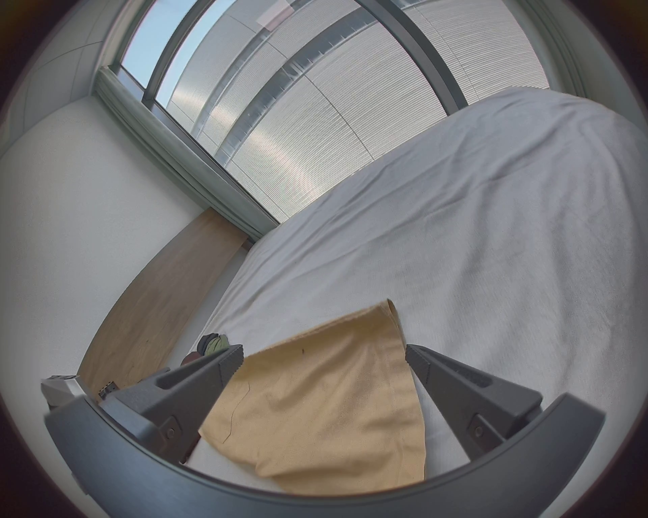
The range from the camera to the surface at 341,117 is 80 cm.
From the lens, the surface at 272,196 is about 117 cm away.
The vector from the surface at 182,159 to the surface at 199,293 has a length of 91 cm.
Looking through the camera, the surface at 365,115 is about 77 cm away.
